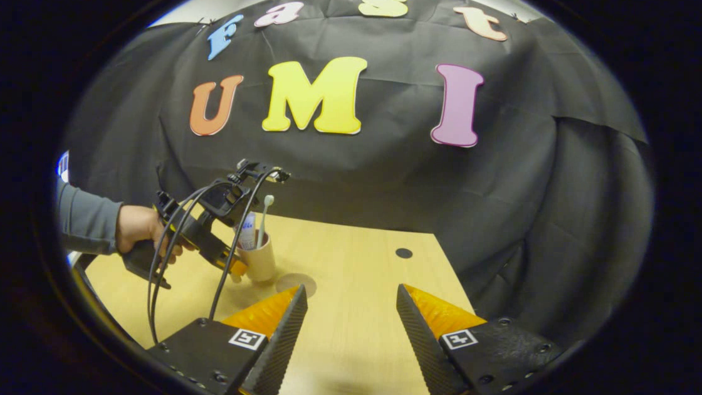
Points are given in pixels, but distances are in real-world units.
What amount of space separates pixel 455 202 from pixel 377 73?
21.85 inches

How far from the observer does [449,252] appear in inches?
27.03

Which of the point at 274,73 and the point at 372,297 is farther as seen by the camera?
the point at 274,73

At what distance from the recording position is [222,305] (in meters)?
0.321

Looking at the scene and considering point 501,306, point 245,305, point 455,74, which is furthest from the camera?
point 501,306

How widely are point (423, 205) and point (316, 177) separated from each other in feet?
1.244

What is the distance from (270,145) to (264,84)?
302 mm

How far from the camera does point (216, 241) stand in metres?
0.288

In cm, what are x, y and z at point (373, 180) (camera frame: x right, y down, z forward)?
(7.4, -6.3, 64.4)

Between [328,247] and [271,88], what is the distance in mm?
698

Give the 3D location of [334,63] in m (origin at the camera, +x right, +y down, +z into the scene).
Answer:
(-0.060, -0.530, 0.549)

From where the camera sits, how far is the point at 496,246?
24.06 inches

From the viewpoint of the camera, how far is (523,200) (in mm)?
522

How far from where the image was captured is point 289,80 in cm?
60.0

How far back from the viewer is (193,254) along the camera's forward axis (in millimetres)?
456

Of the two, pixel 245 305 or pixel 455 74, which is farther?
pixel 455 74

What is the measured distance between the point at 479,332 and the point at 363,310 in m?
0.384

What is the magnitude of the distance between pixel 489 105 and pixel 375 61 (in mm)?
410

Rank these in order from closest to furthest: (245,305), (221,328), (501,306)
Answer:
(221,328) < (245,305) < (501,306)

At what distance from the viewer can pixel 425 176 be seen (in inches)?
23.70

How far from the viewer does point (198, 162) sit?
2.429ft

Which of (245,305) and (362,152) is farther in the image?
(362,152)

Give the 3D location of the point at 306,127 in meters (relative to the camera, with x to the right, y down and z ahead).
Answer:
(-0.154, -0.273, 0.640)
